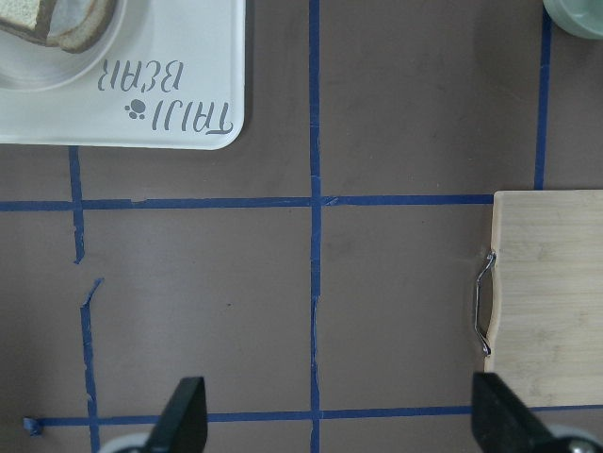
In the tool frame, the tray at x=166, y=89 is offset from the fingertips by 14.9 centimetres to the left, 16.2 centimetres up and 29.3 centimetres forward.
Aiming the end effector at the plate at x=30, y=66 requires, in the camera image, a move up.
